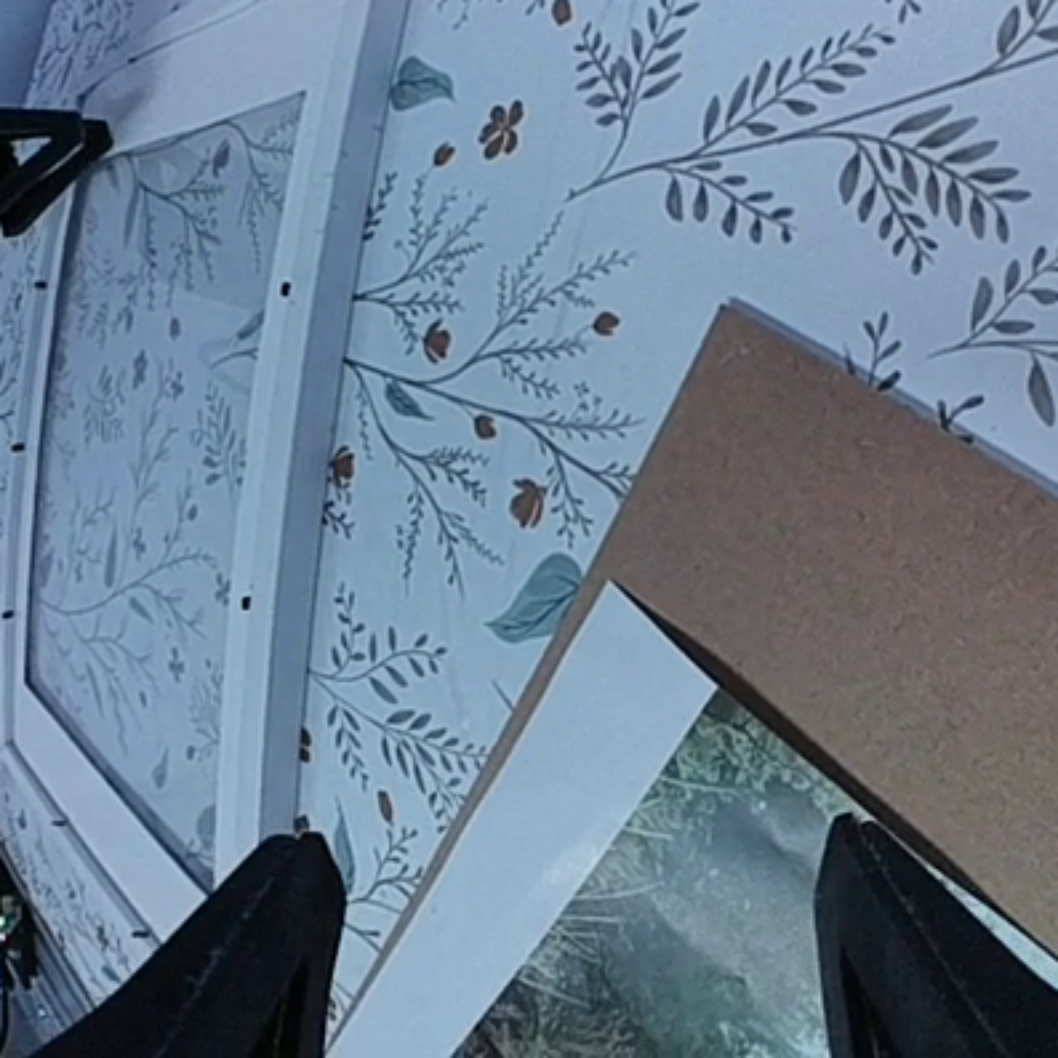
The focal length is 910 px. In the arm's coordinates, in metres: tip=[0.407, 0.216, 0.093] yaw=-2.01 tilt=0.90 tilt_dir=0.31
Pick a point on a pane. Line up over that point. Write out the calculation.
Pane: at (171, 225)
Where the gripper would land: (863, 746)
Gap right in the image: about -0.299 m
Gap up in the image: about 0.190 m
Image right, in the arm's axes = (cos(yaw), sin(yaw)) = (cos(-2.01), sin(-2.01)) = (-0.425, -0.905)
Image up, in the arm's axes = (-sin(yaw), cos(yaw)) = (0.905, -0.425)
Move = gap right * image right + gap up * image up = -0.299 * (-0.425, -0.905) + 0.190 * (0.905, -0.425) = (0.299, 0.190) m
Goal = tip + move = (0.407, 0.216) + (0.299, 0.190) = (0.706, 0.406) m
Length of the move = sqrt(0.299^2 + 0.190^2) = 0.354 m
Already lined up (within 0.02 m)? 0.354 >= 0.02, so no
